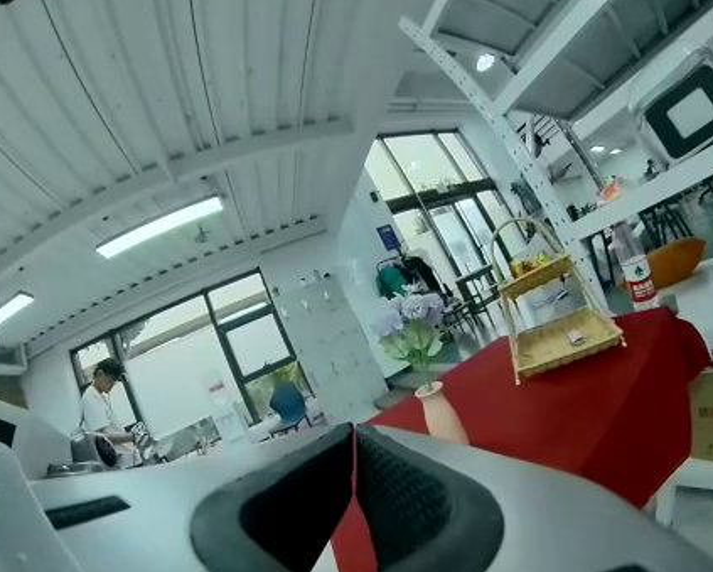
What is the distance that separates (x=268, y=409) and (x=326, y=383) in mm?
1142

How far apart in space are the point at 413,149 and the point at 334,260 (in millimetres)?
3474

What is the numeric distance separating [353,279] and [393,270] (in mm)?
621

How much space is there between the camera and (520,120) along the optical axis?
505.4 cm

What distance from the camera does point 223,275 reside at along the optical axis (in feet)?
11.75

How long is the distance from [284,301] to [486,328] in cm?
278.5

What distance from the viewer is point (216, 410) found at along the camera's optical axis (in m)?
2.65

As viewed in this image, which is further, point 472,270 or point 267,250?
point 472,270

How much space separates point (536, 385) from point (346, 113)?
257.1cm

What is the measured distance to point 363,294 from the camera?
12.497ft

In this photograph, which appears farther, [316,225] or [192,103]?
[316,225]

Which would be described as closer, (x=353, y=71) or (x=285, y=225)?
(x=353, y=71)

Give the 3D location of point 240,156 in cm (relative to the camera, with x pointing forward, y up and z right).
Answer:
(187.3, 106.7, -94.2)

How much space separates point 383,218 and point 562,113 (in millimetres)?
3611

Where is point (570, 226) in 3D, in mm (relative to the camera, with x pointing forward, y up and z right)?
(557, 166, 568)

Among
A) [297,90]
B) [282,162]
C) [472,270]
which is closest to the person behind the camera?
[297,90]

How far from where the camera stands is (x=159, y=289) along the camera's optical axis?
3085mm

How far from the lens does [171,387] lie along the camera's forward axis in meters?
3.01

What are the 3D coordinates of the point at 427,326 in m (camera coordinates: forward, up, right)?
(0.413, -0.067, 0.118)

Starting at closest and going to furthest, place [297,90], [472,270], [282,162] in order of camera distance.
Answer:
1. [297,90]
2. [282,162]
3. [472,270]

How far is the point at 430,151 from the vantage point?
17.934ft

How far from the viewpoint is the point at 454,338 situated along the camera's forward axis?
3.58 meters

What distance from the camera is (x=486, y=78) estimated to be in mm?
4872
